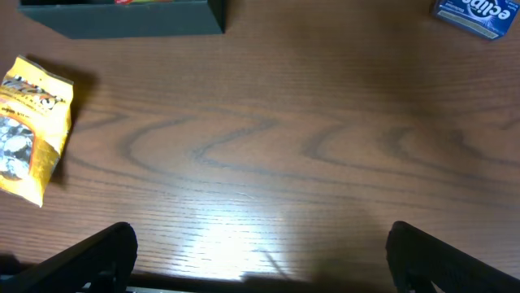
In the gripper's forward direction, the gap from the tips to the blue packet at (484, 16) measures 25 cm.
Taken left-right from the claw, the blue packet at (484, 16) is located 24 cm right.
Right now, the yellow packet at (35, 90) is 36 cm from the gripper tips.
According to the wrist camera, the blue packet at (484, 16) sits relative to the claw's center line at 8 cm up.
